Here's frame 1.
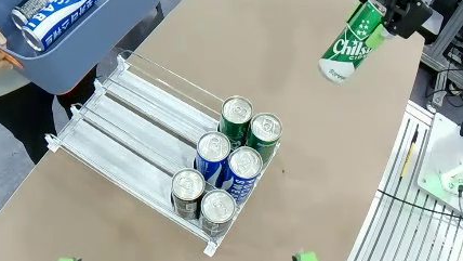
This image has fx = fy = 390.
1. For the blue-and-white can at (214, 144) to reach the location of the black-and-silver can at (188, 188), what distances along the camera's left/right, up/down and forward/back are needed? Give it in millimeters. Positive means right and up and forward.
(-40, -65, -13)
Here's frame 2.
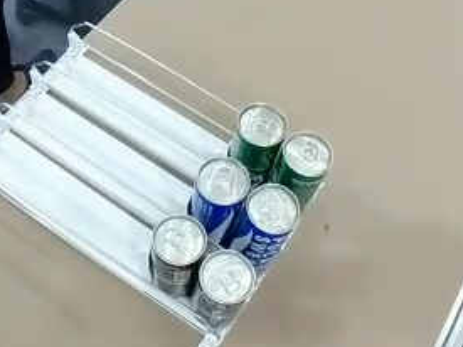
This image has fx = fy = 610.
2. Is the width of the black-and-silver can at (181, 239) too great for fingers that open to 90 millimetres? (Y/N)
N
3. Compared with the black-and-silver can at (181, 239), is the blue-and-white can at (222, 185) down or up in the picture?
up
